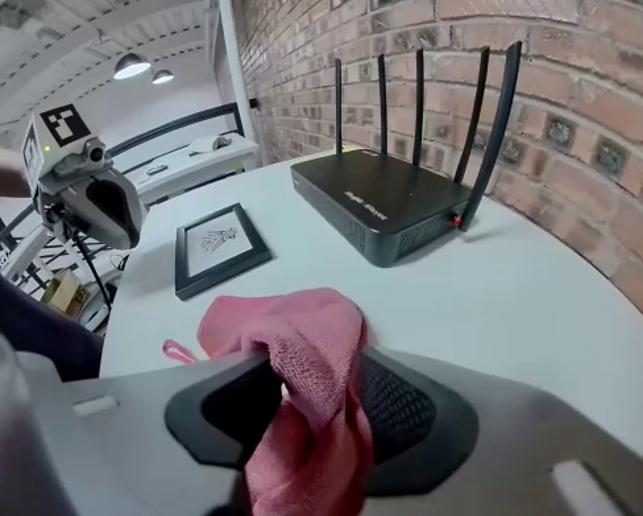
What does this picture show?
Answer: A gripper holds a pink cloth over a white table with a black router and a small framed drawing on it, beside a brick wall.
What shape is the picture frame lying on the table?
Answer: Rectangular
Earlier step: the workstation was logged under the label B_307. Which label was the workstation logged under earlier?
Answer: The workstation was logged under the label B_307.
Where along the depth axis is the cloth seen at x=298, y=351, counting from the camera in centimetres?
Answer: About 10 centimetres.
